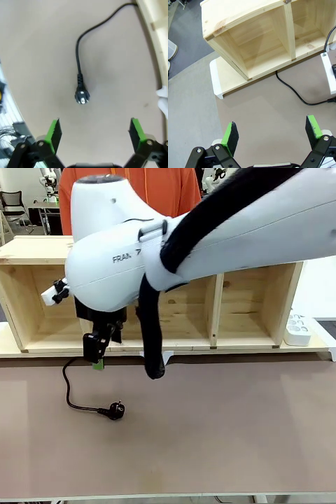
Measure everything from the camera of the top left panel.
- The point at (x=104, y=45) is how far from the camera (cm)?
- 30.4 centimetres
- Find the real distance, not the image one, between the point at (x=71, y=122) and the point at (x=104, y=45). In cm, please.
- 22.3 centimetres
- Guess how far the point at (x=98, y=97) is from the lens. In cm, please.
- 32.8 centimetres
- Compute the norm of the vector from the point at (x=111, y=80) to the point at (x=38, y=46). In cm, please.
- 20.5 centimetres
